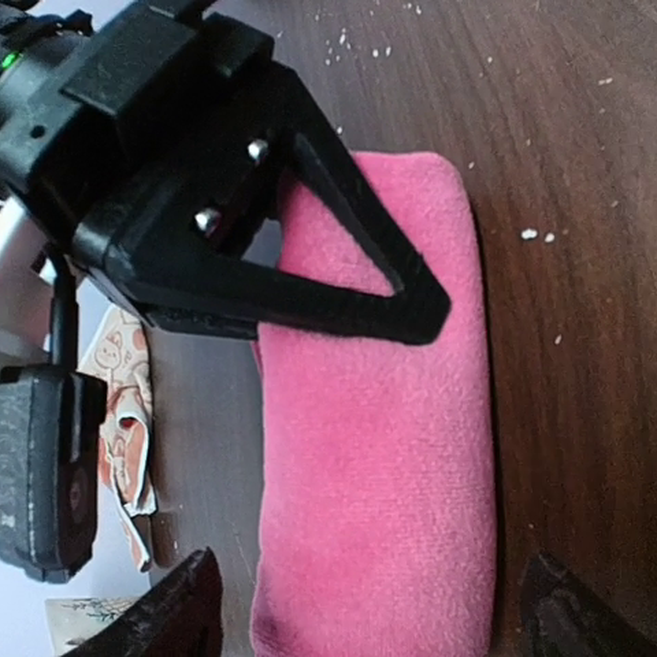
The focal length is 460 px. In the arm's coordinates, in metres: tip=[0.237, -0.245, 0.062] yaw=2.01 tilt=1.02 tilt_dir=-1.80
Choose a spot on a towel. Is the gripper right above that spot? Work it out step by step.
Towel: at (378, 539)
Going straight down, the gripper lands at: (396, 573)
Gap right in the image ≈ -0.004 m
Gap up in the image ≈ 0.008 m
Image right, in the arm's axes = (cos(yaw), sin(yaw)) = (cos(2.01), sin(2.01)) = (-0.425, 0.905)
Image up, in the arm's axes = (-sin(yaw), cos(yaw)) = (-0.905, -0.425)
Move = gap right × image right + gap up × image up = -0.004 × (-0.425, 0.905) + 0.008 × (-0.905, -0.425) = (-0.006, -0.007) m
New position = tip + move = (0.237, -0.245) + (-0.006, -0.007) = (0.231, -0.252) m
Length of the move = √((-0.006)² + (-0.007)²) = 0.009 m
Lined up (within 0.02 m)? 0.009 < 0.02, so yes
